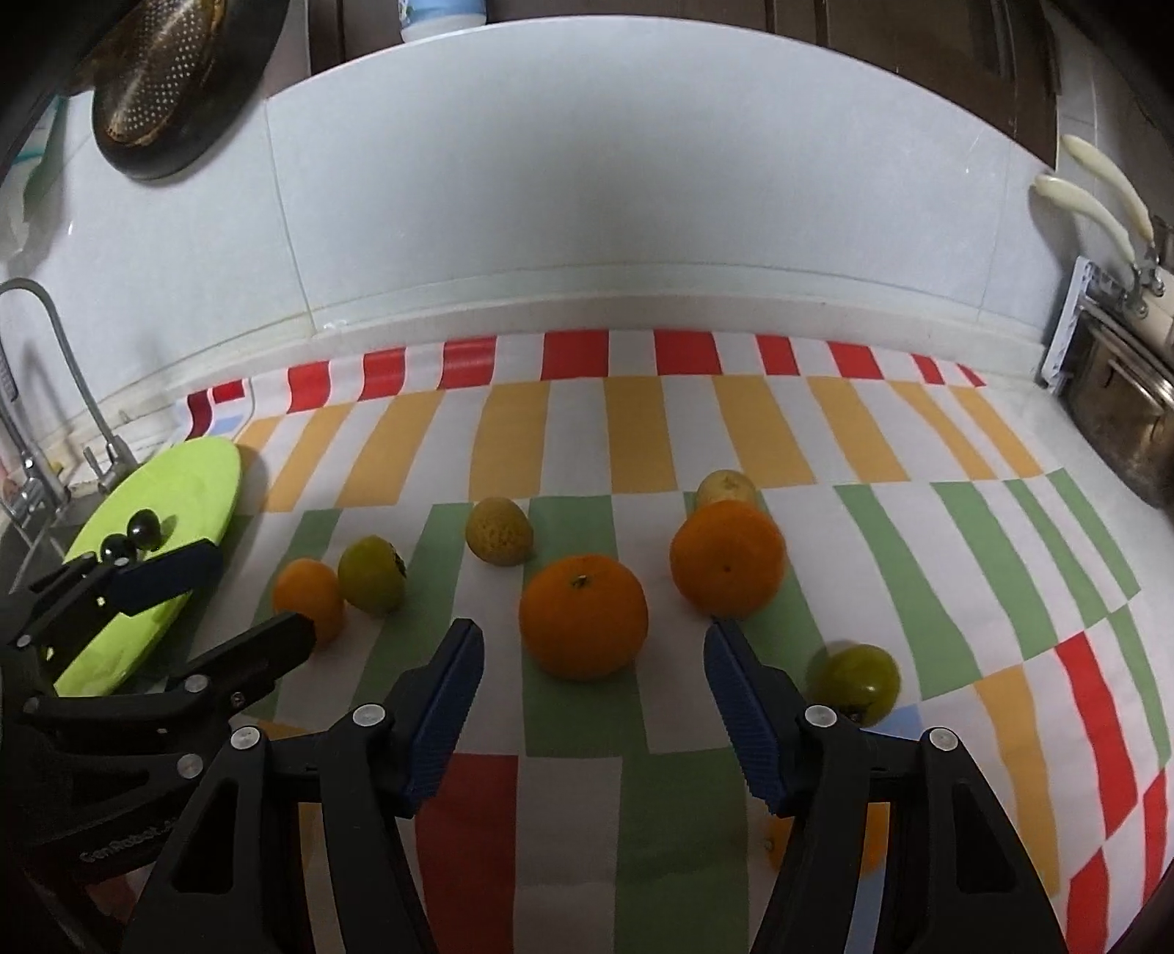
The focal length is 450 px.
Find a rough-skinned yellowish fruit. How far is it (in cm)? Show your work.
Position in the image: (500, 530)
Edges: (464, 532), (533, 532)
Span in pixels = 533 - 464 = 69 px
Physical span ≈ 2.7 cm
Depth = focal length × physical span / span in pixels = 450 × 2.7 / 69 = 17.6 cm
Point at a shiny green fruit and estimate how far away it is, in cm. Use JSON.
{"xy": [855, 679], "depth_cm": 11.4}
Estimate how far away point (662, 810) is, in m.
0.110
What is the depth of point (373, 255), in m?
0.255
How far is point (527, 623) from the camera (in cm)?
13.5
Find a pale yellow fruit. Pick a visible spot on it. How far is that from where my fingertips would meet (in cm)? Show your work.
Where the fingertips would meet: at (598, 630), depth ≈ 12.9 cm
Pale yellow fruit: at (725, 485), depth ≈ 16.9 cm
Ahead = object depth - fingertip depth = 16.9 - 12.9 = 4.0 cm
Right of the fingertips ≈ 4.9 cm
Down from the fingertips ≈ -4.4 cm
Total distance = √(ahead² + right² + down²) = √(4.0² + 4.9² + (-4.4)²) = 7.7 cm
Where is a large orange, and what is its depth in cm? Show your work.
Position in the image: (584, 617)
Edges: (519, 627), (648, 608)
Span in pixels = √((648 - 519)² + (627 - 608)²) = 130 px
Physical span ≈ 4.0 cm
Depth = focal length × physical span / span in pixels = 450 × 4.0 / 130 = 13.8 cm
